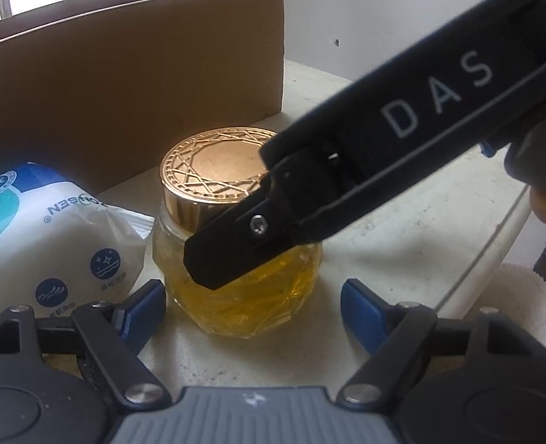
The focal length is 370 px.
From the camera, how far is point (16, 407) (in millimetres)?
51

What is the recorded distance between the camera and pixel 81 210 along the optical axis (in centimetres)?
15.7

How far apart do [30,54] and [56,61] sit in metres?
0.018

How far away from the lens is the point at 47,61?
174 mm

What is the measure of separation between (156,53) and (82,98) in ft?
0.193

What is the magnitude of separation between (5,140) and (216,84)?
0.165 m

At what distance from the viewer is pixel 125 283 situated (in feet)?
0.594

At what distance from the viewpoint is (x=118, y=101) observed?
225 millimetres

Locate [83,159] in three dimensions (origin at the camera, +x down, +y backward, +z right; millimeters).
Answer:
(-41, -227, -125)

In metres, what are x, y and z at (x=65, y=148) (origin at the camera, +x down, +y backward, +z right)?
(-0.046, -0.213, -0.132)

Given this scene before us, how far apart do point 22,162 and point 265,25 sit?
214 millimetres

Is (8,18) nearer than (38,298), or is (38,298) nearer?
(38,298)

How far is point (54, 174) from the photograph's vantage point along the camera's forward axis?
0.178 metres

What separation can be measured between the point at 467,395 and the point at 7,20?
0.538 meters

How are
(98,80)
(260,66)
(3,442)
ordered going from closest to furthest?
(3,442), (98,80), (260,66)

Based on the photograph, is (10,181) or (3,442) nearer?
(3,442)

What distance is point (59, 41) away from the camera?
17.3cm

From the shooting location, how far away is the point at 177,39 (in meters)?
0.232

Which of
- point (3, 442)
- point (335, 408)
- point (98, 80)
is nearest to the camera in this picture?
point (3, 442)

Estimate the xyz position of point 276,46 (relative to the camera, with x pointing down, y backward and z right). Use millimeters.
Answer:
(-152, -305, 4)

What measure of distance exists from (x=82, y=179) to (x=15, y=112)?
2.82 inches

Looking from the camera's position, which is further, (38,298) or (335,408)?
(38,298)

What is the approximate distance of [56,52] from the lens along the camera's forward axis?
0.575ft
